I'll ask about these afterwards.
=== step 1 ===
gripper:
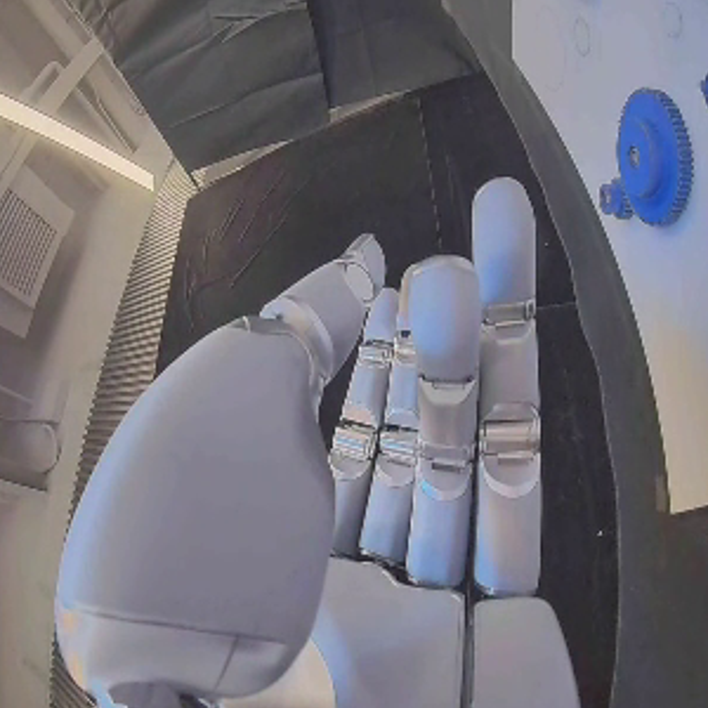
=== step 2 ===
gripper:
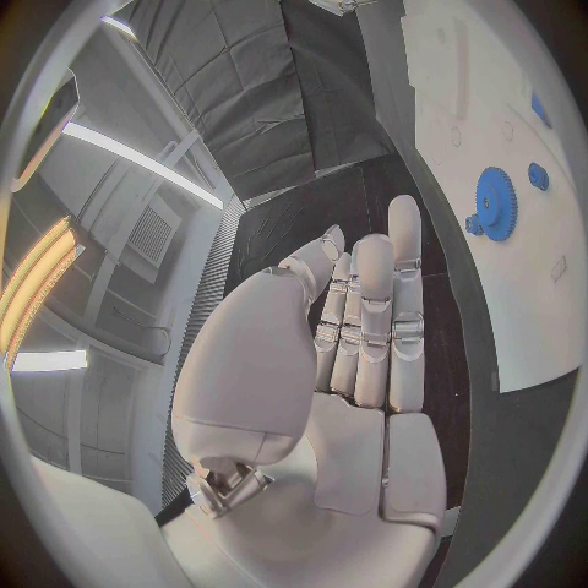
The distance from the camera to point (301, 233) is 996 millimeters.
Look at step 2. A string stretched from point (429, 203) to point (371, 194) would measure 714 millimeters.
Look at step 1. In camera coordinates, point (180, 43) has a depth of 838 millimeters.
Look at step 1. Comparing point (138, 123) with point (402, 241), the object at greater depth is point (138, 123).
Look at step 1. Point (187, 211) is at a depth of 1303 millimeters.
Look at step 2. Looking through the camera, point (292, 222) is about 1073 millimeters away.
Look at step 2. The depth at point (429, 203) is 243 millimeters.
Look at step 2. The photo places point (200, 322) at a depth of 1194 millimeters.
